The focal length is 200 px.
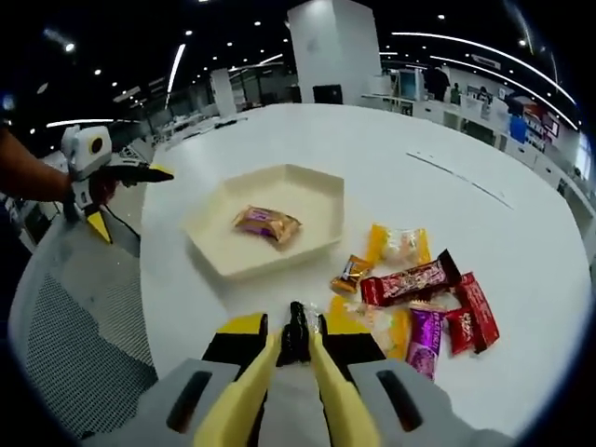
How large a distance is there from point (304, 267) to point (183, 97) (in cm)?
664.1

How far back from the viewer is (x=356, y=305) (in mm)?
148

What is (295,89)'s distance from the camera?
295.5 cm

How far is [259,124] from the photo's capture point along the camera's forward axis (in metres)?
0.852

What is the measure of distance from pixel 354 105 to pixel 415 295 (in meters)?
3.013

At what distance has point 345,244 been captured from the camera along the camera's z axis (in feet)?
0.709

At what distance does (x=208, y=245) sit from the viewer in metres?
0.236

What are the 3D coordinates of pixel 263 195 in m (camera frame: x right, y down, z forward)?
(-0.050, -0.053, 0.311)

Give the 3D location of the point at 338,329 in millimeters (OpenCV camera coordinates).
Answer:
(22, 49, 86)

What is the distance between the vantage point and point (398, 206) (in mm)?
254

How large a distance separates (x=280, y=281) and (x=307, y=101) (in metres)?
3.440

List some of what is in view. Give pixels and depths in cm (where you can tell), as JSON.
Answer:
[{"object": "grey mesh chair", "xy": [74, 345]}, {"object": "cream hexagonal tray", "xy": [303, 194], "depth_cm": 29.5}, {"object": "thin flat strip", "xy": [438, 166], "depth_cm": 33.9}]

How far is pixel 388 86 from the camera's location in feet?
6.085

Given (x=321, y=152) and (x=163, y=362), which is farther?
(x=321, y=152)

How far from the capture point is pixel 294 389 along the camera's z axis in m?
0.111

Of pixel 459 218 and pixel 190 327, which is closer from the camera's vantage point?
pixel 190 327

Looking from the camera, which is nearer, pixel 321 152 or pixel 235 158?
pixel 321 152

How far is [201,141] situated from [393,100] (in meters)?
2.209
